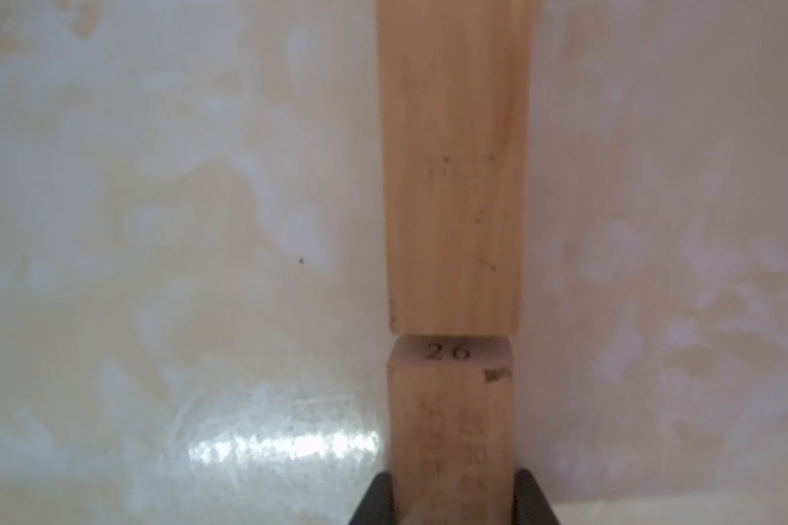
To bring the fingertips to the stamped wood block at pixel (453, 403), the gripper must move 0.0 in to the right, 1.3 in up and 0.3 in back.
